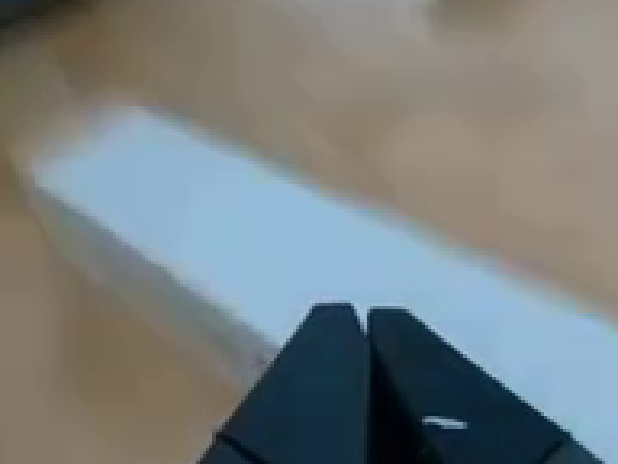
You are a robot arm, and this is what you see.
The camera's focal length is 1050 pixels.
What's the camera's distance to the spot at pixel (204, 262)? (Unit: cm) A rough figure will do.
33 centimeters
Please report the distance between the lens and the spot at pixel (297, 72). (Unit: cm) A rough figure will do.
53 centimeters
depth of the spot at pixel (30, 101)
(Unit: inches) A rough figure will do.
24 inches
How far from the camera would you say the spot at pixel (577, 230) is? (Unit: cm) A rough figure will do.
36 centimeters
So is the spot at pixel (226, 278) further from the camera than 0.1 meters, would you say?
Yes
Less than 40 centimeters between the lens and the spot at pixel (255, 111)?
No
